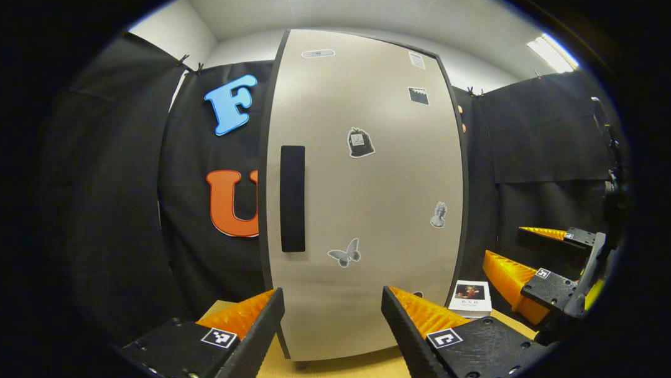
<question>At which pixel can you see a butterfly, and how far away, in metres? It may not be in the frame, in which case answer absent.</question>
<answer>(345, 256), 0.280 m</answer>
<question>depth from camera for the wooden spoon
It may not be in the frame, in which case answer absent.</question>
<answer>absent</answer>
